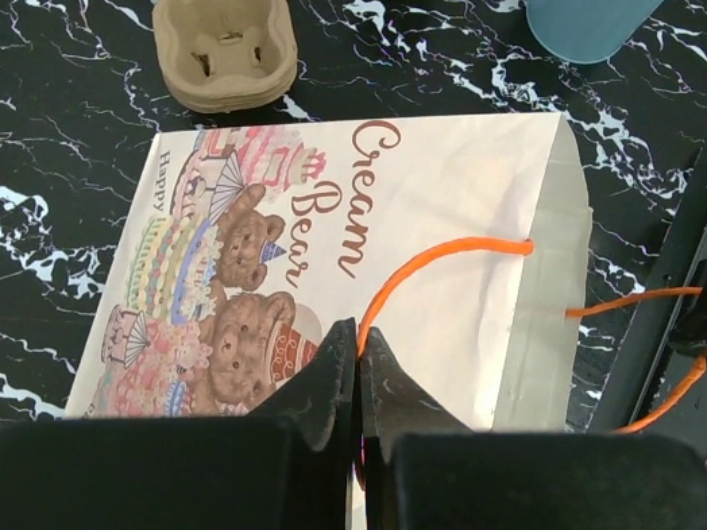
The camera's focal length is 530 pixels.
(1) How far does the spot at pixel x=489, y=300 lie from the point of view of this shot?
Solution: That's 206 millimeters.
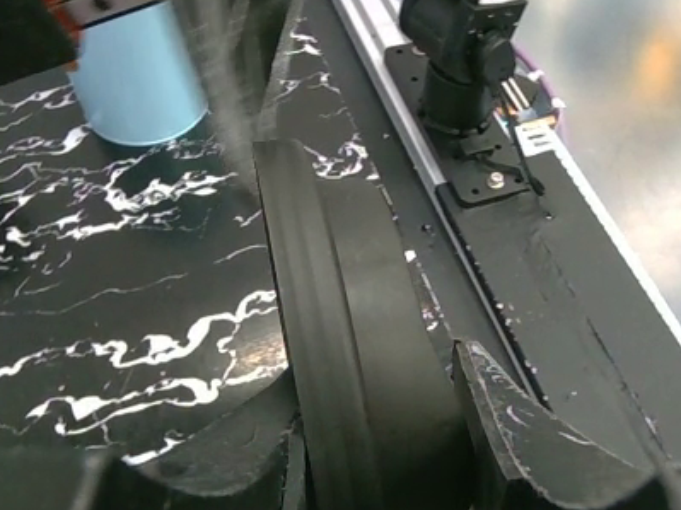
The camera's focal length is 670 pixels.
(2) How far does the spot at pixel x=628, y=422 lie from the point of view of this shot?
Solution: That's 445 millimeters.
